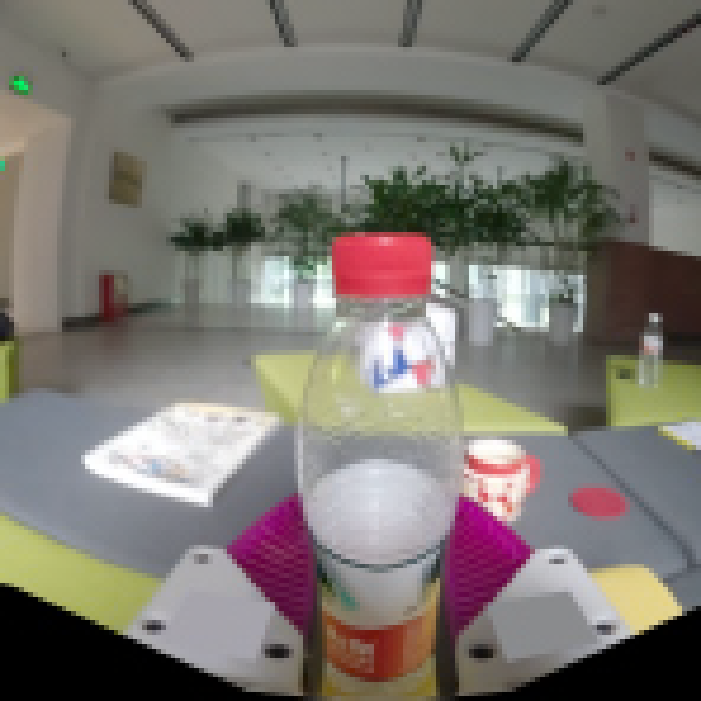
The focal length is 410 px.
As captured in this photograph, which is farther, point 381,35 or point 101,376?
point 381,35

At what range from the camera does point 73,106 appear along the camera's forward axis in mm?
3299

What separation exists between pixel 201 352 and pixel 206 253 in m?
3.949

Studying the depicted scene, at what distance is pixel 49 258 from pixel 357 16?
13.398 ft

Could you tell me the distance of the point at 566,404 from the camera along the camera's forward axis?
2126 millimetres

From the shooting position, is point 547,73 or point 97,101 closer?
point 547,73

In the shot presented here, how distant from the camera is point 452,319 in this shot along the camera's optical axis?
101.1cm

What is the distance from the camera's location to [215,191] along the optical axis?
7.536 m

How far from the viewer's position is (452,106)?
4.976 meters

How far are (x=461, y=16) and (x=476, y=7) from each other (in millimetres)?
216

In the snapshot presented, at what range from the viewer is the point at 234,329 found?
451.2cm

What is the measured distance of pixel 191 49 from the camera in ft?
10.838

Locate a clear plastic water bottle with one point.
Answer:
[381, 442]

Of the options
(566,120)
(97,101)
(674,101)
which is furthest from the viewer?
(566,120)

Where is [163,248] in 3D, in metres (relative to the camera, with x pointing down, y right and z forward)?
(-1.592, -3.032, 6.045)

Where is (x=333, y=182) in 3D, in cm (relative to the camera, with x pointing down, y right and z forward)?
(-370.1, -40.5, 864.0)

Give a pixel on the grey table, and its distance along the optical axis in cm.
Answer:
(134,513), 45.8 cm

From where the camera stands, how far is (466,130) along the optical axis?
5.360m

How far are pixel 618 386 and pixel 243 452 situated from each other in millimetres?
1081
